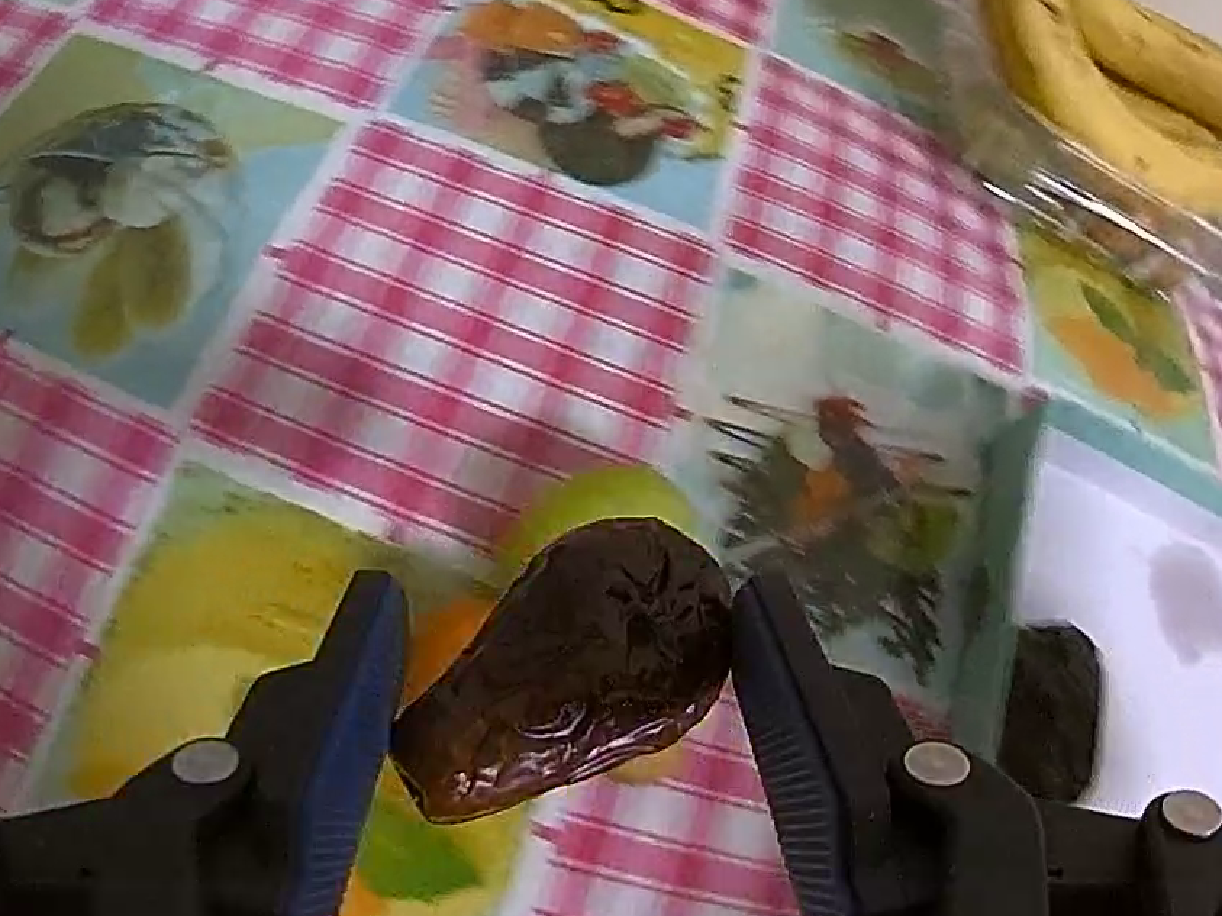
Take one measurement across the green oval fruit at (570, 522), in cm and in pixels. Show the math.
True size ≈ 4.5 cm
Edge pixels: (504, 535), (689, 500)
Apparent size = √((689 − 504)² + (535 − 500)²) = 188 px
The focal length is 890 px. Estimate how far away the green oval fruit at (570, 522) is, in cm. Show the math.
Depth = focal length × true size ÷ apparent size = 890 × 4.5 ÷ 188 = 21.3 cm
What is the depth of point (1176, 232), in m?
0.302
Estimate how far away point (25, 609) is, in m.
0.182
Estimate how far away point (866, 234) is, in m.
0.305
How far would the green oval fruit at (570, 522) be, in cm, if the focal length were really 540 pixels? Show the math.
Depth = focal length × true size ÷ apparent size = 540 × 4.5 ÷ 188 = 12.9 cm
